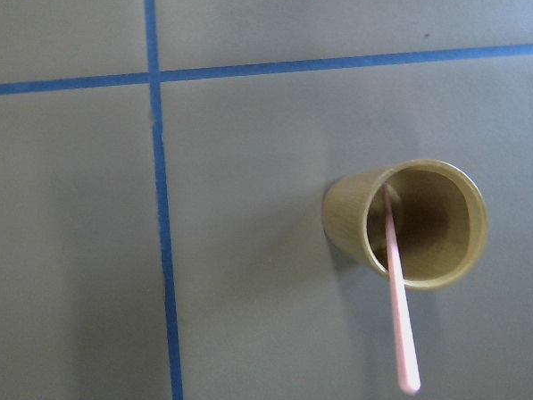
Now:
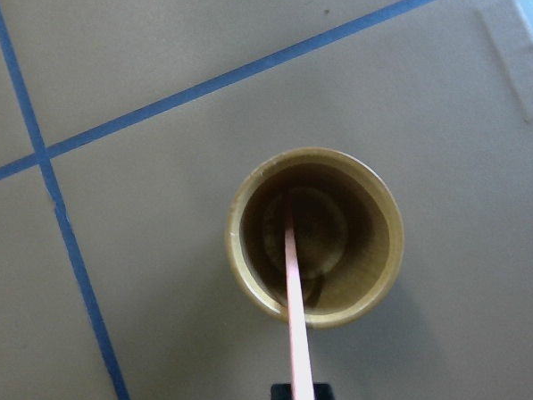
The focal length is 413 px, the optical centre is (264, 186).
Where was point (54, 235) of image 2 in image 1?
[147, 147]
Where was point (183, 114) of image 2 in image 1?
[284, 81]
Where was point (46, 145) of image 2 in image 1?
[160, 70]
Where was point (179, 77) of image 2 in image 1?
[289, 48]
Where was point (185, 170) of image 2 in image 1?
[273, 128]
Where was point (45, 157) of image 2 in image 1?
[156, 79]
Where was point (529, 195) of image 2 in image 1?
[532, 231]
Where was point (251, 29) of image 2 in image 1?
[361, 29]
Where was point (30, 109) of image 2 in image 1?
[154, 33]
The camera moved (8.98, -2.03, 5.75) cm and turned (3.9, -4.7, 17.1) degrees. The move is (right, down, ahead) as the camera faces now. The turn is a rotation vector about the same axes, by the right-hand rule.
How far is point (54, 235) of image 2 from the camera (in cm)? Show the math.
Same point in image 1: (147, 147)
Lens distortion: small
Without the rotation = (147, 147) rotated by (-3.9, 4.7, -17.1) degrees = (181, 206)
Disparity in x = 181 - 54 = 127 px
Pixels from centre = 181 - 264 = -83 px
Depth = (focal length × move right - pixels from centre × move ahead) / disparity = (413 × 8.98 - (-83) × 5.75) / 127 = (3708.74 - (-477.25)) / 127 = 4185.99 / 127 = 33.0 cm
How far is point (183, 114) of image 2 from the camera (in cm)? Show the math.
Same point in image 1: (284, 81)
Lens distortion: small
Without the rotation = (284, 81) rotated by (-3.9, 4.7, -17.1) degrees = (290, 103)
Disparity in x = 290 - 183 = 107 px
Pixels from centre = 290 - 264 = 26 px
Depth = (focal length × move right - pixels from centre × move ahead) / disparity = (413 × 8.98 - 26 × 5.75) / 107 = (3708.74 - 149.5) / 107 = 3559.24 / 107 = 33.3 cm
